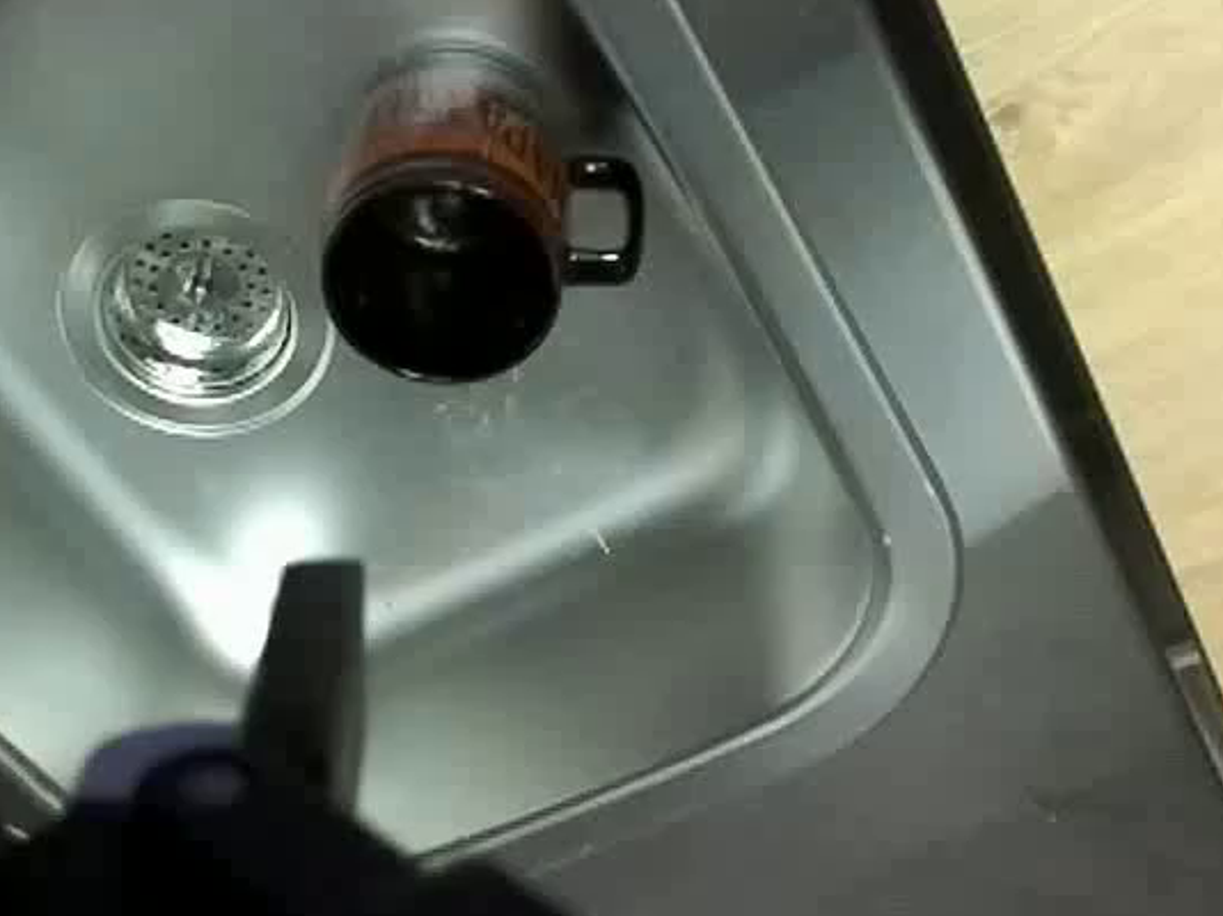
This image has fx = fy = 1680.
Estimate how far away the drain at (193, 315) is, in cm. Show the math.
Physical size ≈ 8.4 cm
Edges: (111, 357), (275, 275)
Size in the image = √((275 − 111)² + (357 − 275)²) = 183 px
Distance from the camera = focal length × physical size ÷ size in the image = 1680 × 8.4 ÷ 183 = 77.1 cm
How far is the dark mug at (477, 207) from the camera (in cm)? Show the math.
Physical size ≈ 10.5 cm
Edges: (349, 343), (548, 134)
Size in the image = √((548 − 349)² + (343 − 134)²) = 289 px
Distance from the camera = focal length × physical size ÷ size in the image = 1680 × 10.5 ÷ 289 = 61.0 cm
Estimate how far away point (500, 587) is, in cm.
80.6
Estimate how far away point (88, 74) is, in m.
0.66
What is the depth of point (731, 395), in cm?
74.1
